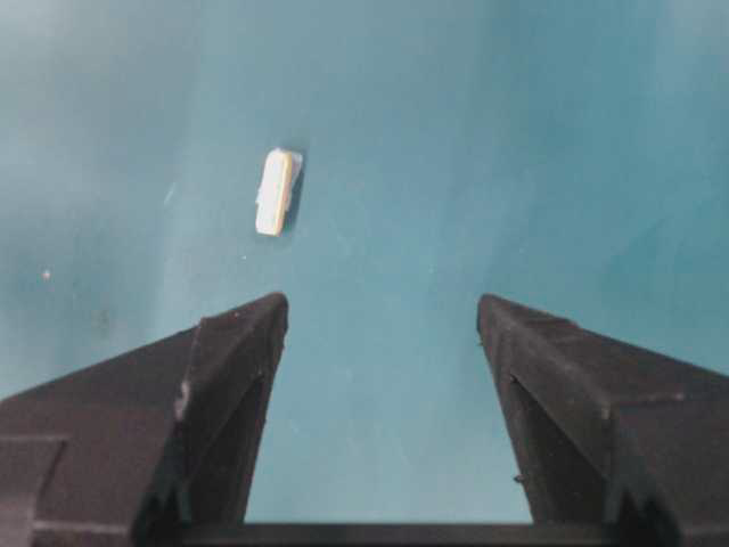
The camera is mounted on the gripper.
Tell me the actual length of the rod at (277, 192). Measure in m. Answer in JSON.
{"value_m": 0.025}
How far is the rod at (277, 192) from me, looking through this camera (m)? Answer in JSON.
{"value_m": 0.209}
